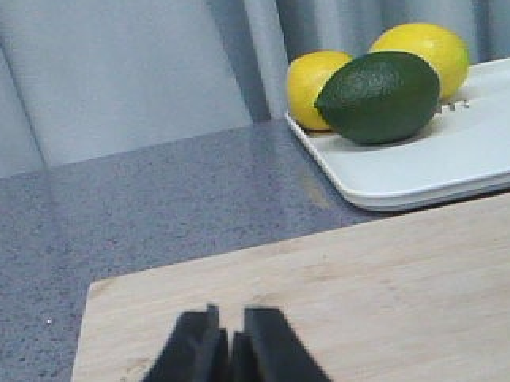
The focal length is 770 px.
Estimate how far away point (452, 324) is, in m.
0.29
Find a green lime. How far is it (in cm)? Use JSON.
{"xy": [380, 95], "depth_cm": 52.5}
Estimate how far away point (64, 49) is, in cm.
66.2
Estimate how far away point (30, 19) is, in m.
0.65
